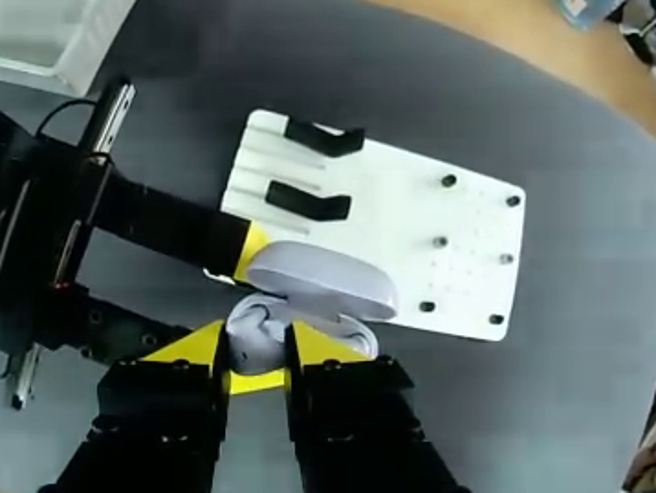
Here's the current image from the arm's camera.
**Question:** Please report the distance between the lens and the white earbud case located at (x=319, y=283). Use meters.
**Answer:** 0.114 metres

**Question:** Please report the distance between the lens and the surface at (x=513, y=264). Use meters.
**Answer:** 0.371 metres

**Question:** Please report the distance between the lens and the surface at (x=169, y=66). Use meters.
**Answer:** 0.337 metres

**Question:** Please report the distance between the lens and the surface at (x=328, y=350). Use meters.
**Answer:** 0.099 metres

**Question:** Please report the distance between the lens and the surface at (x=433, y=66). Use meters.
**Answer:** 0.389 metres

